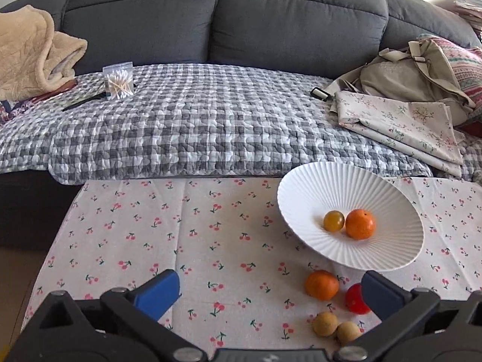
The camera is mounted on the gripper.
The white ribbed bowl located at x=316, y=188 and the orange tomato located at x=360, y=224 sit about 9.4 centimeters from each other.
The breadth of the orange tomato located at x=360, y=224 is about 4.3 centimeters.
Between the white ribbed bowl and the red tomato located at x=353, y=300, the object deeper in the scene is the white ribbed bowl.
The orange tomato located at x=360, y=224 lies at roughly 36.1 centimeters from the camera.
